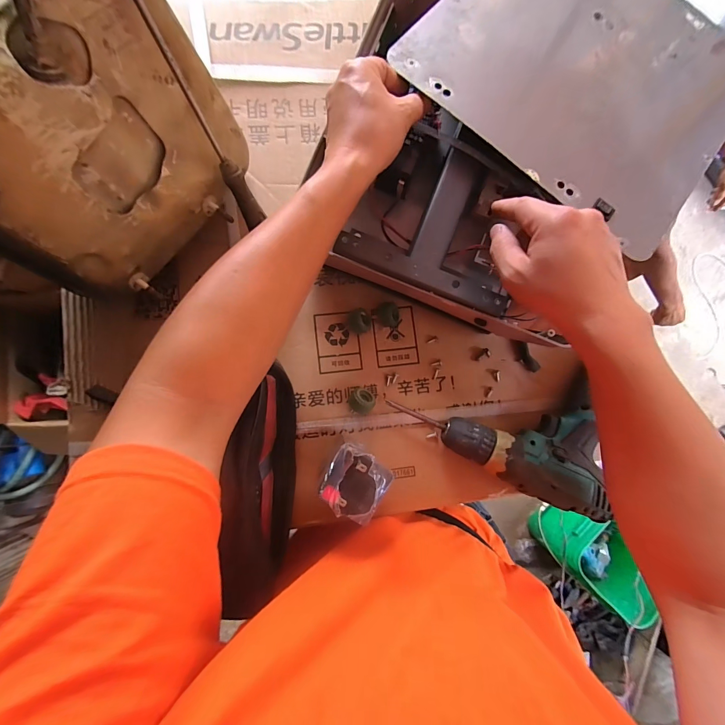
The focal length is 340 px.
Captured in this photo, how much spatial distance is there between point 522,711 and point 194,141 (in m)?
0.48

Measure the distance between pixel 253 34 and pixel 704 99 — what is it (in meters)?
0.50

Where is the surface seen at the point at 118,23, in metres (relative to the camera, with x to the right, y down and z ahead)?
(-0.169, -0.234, 0.232)

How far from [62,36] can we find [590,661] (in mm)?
1978

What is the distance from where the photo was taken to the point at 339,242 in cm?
32.8

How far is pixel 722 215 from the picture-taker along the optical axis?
170.7 cm

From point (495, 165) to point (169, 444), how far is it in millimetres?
372

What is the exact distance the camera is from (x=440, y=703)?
194 millimetres

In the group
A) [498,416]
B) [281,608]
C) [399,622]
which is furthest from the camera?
[498,416]

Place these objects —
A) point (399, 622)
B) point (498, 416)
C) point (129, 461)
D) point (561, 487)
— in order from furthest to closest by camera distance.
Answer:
point (498, 416)
point (561, 487)
point (399, 622)
point (129, 461)

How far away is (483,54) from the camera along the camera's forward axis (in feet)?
1.09

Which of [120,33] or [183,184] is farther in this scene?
[183,184]

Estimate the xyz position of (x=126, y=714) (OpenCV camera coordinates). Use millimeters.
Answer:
(-97, 144, 138)

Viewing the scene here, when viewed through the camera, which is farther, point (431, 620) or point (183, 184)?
point (183, 184)

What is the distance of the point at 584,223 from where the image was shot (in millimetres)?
242

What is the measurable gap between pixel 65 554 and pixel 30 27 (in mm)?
294

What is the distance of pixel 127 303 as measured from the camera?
364 mm

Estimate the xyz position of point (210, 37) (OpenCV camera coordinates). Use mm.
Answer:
(-180, -387, 400)

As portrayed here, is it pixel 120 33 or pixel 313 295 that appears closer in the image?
pixel 120 33

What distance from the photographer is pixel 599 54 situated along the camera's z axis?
351mm

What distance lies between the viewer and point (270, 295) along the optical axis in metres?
0.25

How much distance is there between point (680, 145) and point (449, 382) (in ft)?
1.07

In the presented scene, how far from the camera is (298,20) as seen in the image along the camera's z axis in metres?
0.41
